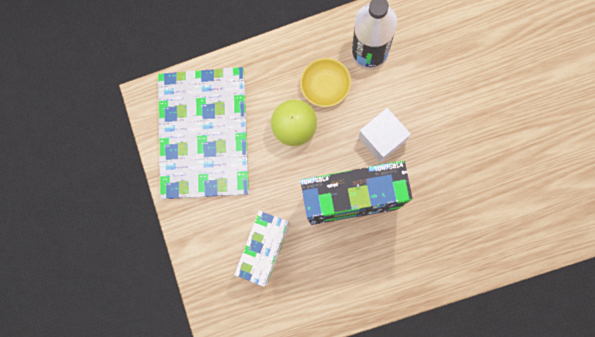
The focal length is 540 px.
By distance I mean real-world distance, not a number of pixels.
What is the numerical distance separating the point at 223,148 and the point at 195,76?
0.15m

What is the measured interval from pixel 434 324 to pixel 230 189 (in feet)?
3.73

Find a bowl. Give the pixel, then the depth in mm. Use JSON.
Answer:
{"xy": [325, 82], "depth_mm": 1027}

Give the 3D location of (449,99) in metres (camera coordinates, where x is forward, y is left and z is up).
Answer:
(1.011, -0.278, 0.126)

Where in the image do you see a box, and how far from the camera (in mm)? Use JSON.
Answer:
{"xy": [356, 192], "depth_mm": 810}

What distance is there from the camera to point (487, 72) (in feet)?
3.33

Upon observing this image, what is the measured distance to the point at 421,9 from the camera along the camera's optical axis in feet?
3.42

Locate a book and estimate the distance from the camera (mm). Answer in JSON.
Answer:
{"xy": [203, 133], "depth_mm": 1016}

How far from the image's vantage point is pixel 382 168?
32.04 inches

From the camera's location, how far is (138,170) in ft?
6.52

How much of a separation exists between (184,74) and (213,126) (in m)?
0.12

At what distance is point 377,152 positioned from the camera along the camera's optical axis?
0.95m

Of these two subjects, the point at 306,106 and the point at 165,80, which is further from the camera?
the point at 165,80

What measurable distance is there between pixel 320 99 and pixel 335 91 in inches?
1.25

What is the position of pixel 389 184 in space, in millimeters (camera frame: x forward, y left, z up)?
(809, -136, -24)

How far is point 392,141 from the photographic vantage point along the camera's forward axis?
0.94 m

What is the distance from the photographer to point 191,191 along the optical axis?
1.00 meters

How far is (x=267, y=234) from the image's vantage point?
0.94 meters
